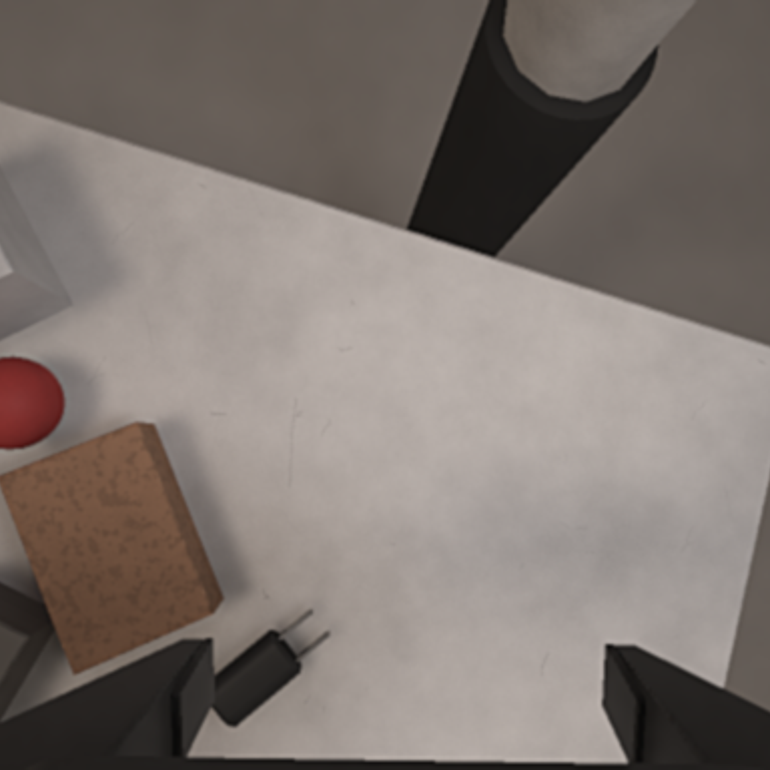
Input: In the tool frame, what is the left/right and up/down move toward the ball at (11, 404) (cm)?
Output: left: 16.0 and up: 4.5
Input: how should u move the fingers to reach the plug at (259, 674) (side, height, depth)
Answer in cm.
Output: left: 6.6, down: 7.6 and forward: 12.9
Input: What is the lateral distance, with direction, from the gripper tips to the box at (111, 544) (cm)?
Output: left: 12.3
Input: How far should the fingers shift up or down, in the wrist frame, to be in line with the point at (35, 227) (cm)?
Output: up: 11.9
Input: Say the move that gets the fingers lined up with the point at (39, 496). Answer in cm.
Output: left: 15.2 and up: 0.6
